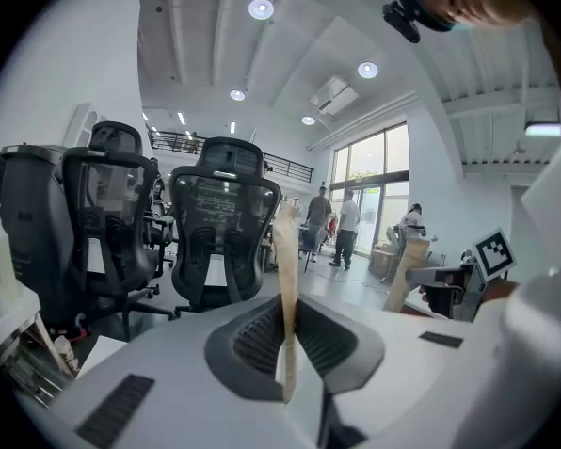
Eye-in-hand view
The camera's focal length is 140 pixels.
How big is the depth gap between the point at (279, 113) and the point at (270, 198) in m? Tell me briefly. About 4.4m further away.
Which lies at the greater depth: the point at (274, 184) or the point at (163, 157)? Tell me briefly. Probably the point at (163, 157).
How far is the point at (190, 232) from where the picture was taken in m? Answer in a sentence. I'd say 0.6m.
